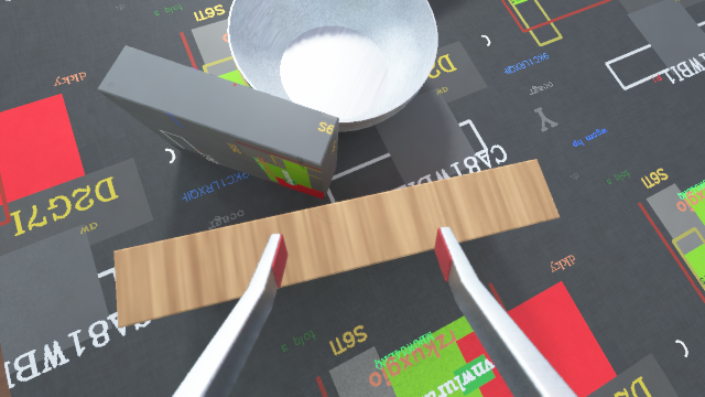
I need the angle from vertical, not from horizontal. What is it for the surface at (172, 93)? Approximately 90 degrees
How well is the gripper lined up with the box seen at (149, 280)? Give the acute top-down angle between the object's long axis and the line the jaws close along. Approximately 11 degrees
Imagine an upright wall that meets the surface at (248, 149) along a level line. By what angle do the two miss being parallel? Approximately 0 degrees
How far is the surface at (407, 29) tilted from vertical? Approximately 32 degrees
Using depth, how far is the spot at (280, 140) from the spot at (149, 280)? Approximately 9.4 cm
